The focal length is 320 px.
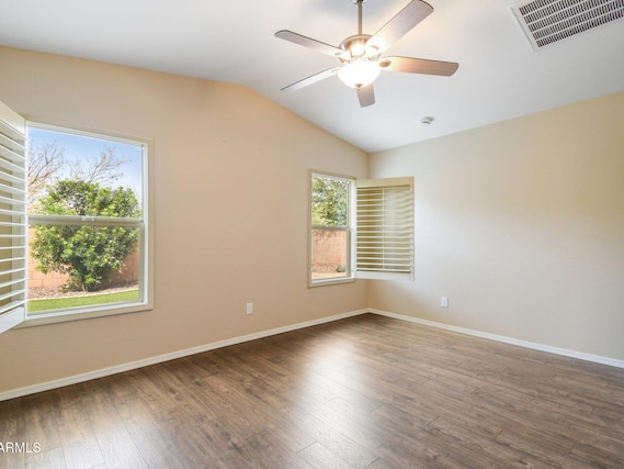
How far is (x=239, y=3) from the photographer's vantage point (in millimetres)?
2217

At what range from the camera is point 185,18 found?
7.63 feet

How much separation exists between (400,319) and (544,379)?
2.08 meters

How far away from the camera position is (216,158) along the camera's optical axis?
3.51m

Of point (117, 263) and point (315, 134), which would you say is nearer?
point (117, 263)

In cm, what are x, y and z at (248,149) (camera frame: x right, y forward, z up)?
(-74, 376, 99)

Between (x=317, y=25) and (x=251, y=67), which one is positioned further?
(x=251, y=67)

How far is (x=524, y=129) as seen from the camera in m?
3.58

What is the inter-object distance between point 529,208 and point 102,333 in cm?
447

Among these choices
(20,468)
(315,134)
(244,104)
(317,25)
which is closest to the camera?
(20,468)

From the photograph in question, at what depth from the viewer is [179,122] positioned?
3.27 m

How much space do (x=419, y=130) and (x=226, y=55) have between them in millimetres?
2511

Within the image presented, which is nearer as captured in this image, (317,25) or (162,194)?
(317,25)

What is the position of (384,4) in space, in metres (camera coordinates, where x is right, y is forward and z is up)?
(0.49, 2.19, 1.56)

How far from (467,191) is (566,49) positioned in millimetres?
1789

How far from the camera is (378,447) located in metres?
1.89

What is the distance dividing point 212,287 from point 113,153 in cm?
160

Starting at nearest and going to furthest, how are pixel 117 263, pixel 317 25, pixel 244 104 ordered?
1. pixel 317 25
2. pixel 117 263
3. pixel 244 104

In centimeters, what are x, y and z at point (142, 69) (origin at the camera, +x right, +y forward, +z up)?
(-160, 304, 155)

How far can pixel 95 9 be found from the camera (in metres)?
2.15

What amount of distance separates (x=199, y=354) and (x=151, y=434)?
1341 millimetres

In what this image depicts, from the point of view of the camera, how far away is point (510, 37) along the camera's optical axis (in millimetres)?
2449

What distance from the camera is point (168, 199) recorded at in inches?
126
